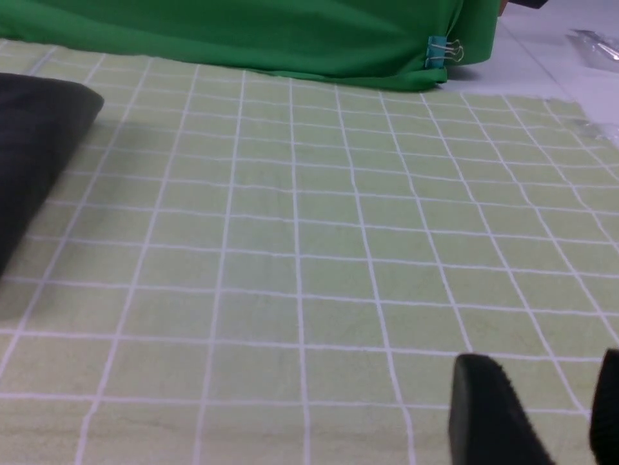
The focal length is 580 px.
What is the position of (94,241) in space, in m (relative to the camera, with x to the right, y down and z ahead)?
(-0.131, 0.005, 0.365)

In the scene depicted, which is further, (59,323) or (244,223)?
(244,223)

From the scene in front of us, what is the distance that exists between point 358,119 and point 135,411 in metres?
0.366

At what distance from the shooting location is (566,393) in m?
0.305

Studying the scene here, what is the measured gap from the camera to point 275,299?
0.340 metres

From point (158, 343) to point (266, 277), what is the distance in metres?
0.079

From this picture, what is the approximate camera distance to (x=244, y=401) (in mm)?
279

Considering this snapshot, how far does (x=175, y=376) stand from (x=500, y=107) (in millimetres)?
476

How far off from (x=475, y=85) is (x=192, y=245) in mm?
431

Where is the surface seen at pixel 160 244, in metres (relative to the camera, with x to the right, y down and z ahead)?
(-0.093, 0.008, 0.371)

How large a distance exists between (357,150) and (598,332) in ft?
0.806

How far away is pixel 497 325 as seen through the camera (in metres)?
0.343

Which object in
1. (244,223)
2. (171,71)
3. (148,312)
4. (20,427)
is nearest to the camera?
(20,427)

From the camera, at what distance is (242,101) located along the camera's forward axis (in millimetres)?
561

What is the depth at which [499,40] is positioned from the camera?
82.4 centimetres

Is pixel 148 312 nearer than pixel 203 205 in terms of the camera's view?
Yes

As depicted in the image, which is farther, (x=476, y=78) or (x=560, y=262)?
(x=476, y=78)

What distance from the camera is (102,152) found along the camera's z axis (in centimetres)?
45.5

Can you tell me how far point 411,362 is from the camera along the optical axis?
1.021 ft

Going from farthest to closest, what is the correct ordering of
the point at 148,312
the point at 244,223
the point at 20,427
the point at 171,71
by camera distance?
the point at 171,71
the point at 244,223
the point at 148,312
the point at 20,427

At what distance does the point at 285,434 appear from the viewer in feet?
0.874

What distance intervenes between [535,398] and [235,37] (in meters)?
0.460

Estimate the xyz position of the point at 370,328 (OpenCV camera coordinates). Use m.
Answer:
(0.035, 0.054, 0.329)
